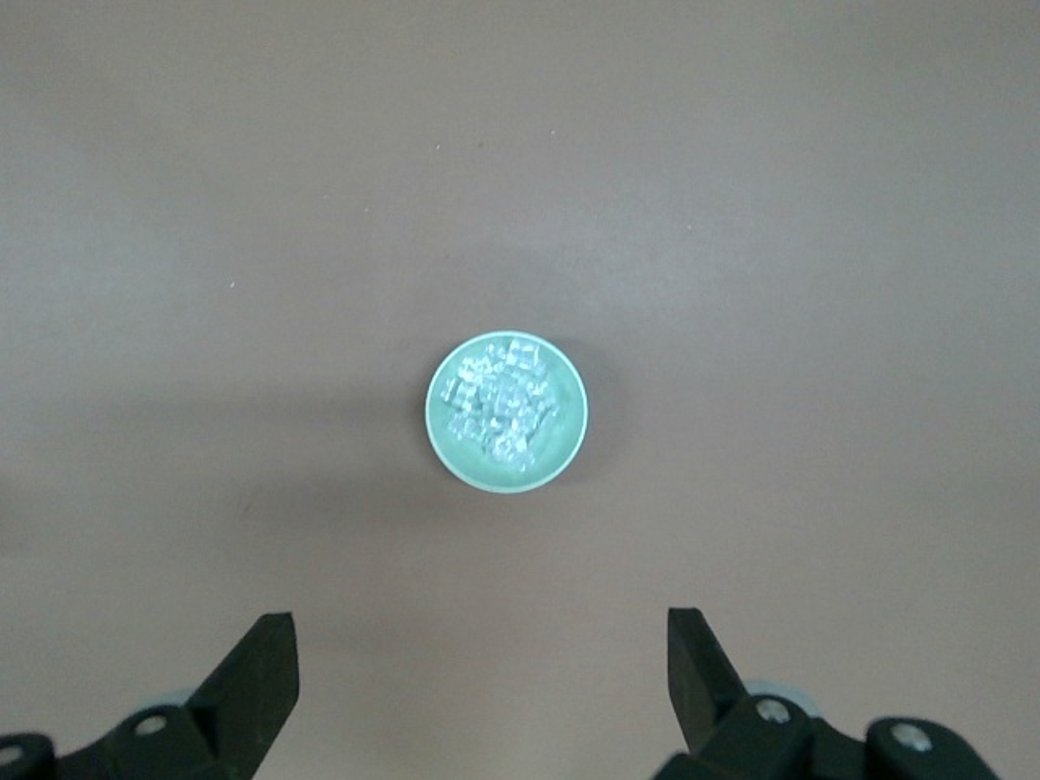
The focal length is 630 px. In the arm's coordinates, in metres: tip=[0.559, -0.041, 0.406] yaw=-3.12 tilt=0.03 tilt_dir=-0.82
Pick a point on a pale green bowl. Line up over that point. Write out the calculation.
Pale green bowl: at (554, 447)
Where the gripper would land: (516, 418)
Offset right in the image ~ 0.033 m
Offset up in the image ~ -0.025 m
Image right, in the arm's axes = (cos(yaw), sin(yaw)) = (cos(-3.12), sin(-3.12)) = (-1.000, -0.022)
Image up, in the arm's axes = (-sin(yaw), cos(yaw)) = (0.022, -1.000)
Move = offset right * image right + offset up * image up = 0.033 * (-1.000, -0.022) + (-0.025) * (0.022, -1.000) = (-0.034, 0.024) m
New position = tip + move = (0.559, -0.041) + (-0.034, 0.024) = (0.525, -0.017) m
Length of the move = sqrt((-0.034)**2 + 0.024**2) = 0.042 m
Lined up already (within 0.02 m)? 0.042 >= 0.02, so no
